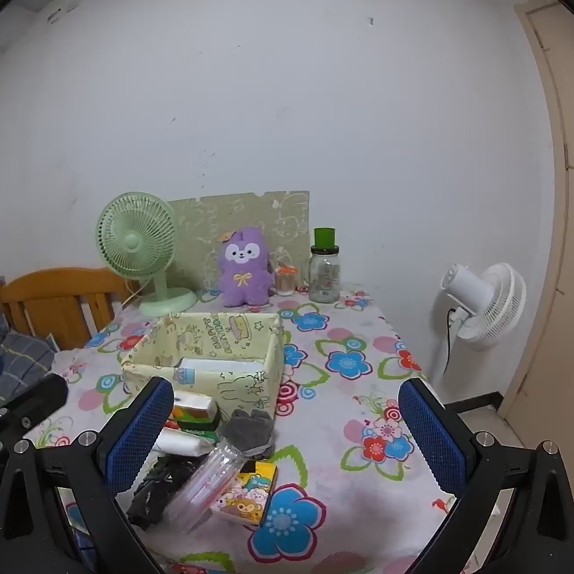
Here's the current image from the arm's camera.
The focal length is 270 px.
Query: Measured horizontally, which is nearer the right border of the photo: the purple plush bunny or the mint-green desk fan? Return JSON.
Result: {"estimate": "the purple plush bunny"}
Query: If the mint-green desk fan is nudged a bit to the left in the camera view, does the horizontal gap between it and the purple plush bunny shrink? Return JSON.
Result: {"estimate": "no"}
